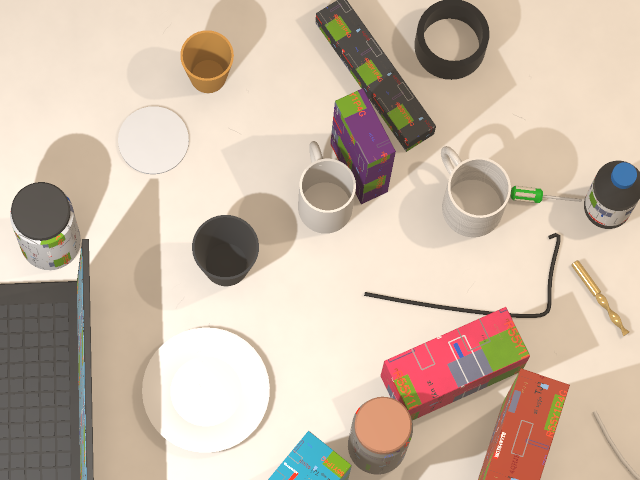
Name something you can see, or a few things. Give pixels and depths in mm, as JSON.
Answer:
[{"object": "plate", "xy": [205, 390], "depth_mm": 2832}, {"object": "mug", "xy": [325, 193], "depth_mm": 2905}]

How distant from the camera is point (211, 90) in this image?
2.92 m

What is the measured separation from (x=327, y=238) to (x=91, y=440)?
45.7cm

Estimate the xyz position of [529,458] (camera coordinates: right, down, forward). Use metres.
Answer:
(0.241, 0.252, 2.619)

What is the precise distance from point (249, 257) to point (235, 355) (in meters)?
0.12

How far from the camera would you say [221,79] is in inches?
113.52

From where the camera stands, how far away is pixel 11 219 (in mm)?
2754

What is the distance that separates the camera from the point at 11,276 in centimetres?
286.8

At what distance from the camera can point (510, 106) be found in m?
2.95

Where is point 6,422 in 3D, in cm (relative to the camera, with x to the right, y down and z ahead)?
(-38.7, 22.5, 280.6)

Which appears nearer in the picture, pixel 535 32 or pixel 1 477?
pixel 1 477

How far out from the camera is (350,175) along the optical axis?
2.82 meters

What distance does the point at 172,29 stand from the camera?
296.2cm

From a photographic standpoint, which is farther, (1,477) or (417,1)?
(417,1)

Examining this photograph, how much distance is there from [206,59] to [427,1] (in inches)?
11.85

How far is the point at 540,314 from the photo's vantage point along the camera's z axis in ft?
9.41

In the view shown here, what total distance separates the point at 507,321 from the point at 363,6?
1.588 ft
